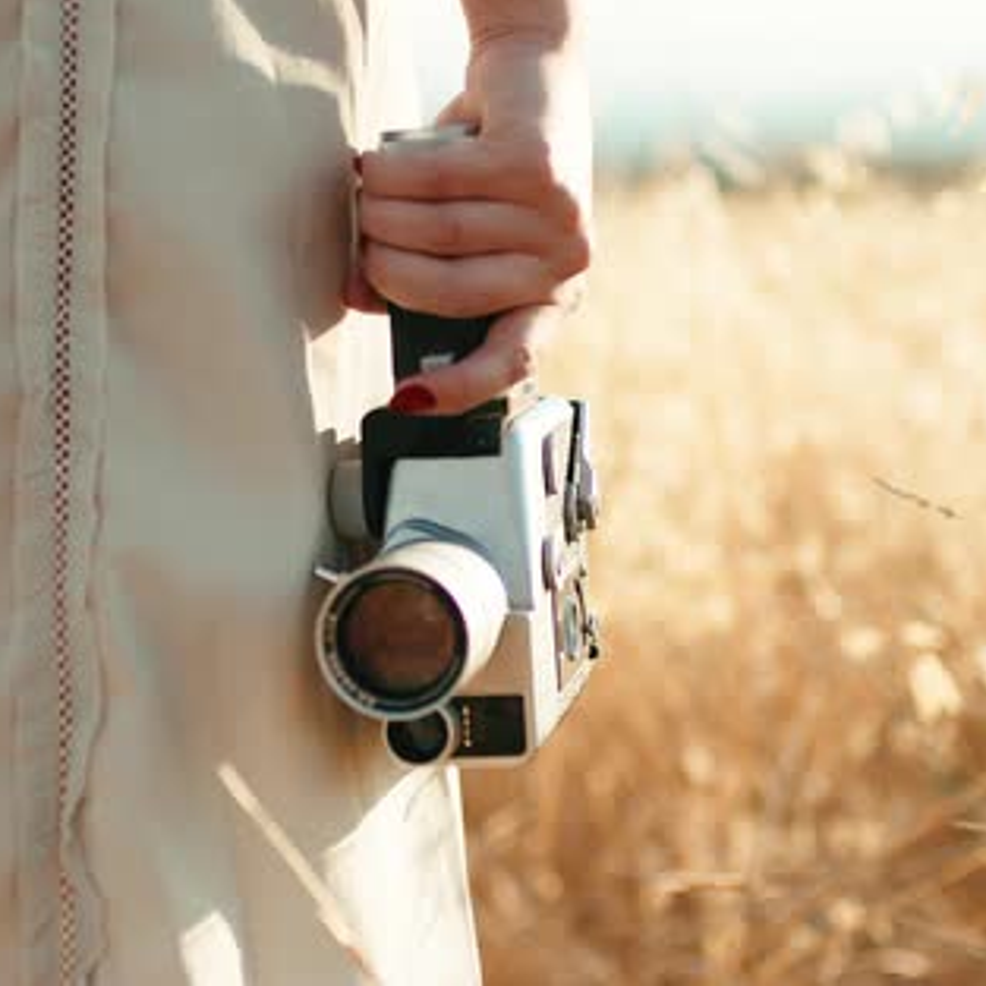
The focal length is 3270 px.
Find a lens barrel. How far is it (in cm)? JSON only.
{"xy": [411, 628], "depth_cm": 108.5}
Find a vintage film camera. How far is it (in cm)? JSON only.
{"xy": [461, 562], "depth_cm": 109.9}
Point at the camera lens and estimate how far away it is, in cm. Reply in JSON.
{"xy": [398, 637], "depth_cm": 108.7}
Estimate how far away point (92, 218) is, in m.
1.062
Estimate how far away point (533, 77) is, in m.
1.183
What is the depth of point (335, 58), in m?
1.156
